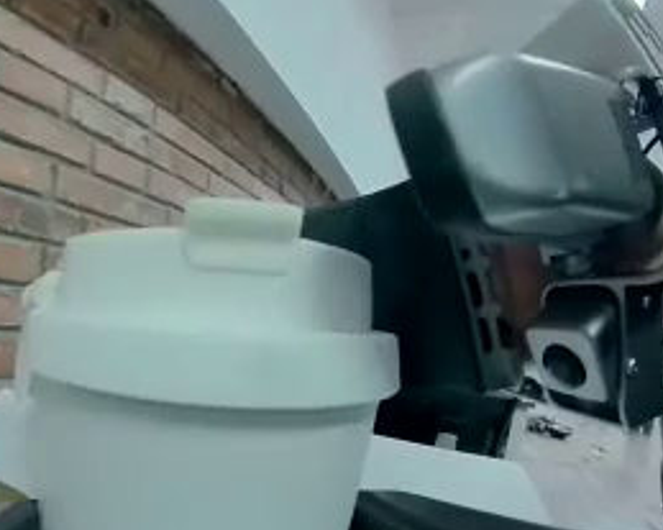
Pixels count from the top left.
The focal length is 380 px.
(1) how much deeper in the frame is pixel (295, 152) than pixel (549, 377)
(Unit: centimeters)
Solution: About 108.4 cm
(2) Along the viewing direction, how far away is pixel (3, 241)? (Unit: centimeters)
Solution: About 33.7 cm
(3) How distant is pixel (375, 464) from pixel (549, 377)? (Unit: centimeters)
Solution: About 40.4 cm
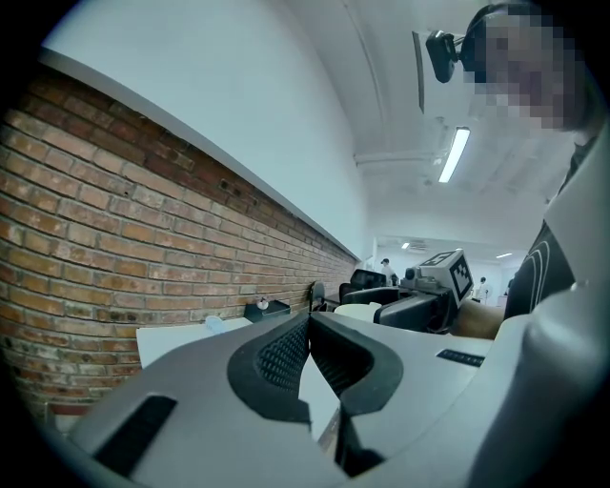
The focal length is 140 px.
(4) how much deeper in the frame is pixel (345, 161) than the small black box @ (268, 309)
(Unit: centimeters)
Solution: About 81.2 cm
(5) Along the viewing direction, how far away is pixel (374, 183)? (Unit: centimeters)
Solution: About 276.3 cm
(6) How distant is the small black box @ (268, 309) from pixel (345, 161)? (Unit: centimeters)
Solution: About 170.8 cm
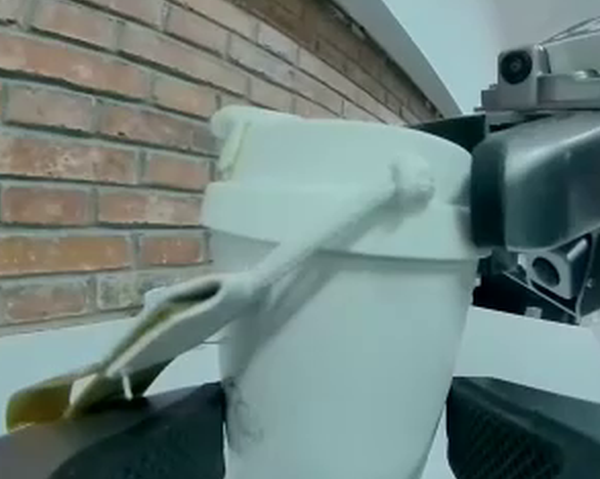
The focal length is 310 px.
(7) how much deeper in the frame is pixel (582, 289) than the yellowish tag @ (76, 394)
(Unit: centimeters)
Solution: About 5.6 cm
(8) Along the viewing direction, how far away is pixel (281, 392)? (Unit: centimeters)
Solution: About 6.7 cm
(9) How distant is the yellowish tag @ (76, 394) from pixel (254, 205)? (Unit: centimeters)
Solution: About 5.7 cm
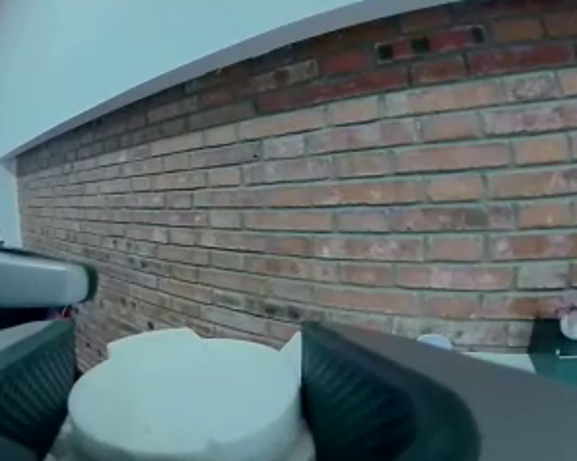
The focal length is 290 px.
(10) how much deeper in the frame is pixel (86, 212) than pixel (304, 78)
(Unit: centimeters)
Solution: About 45.0 cm
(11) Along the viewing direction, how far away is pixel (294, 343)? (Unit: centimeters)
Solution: About 69.4 cm
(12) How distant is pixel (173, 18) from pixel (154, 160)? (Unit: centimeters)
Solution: About 46.0 cm
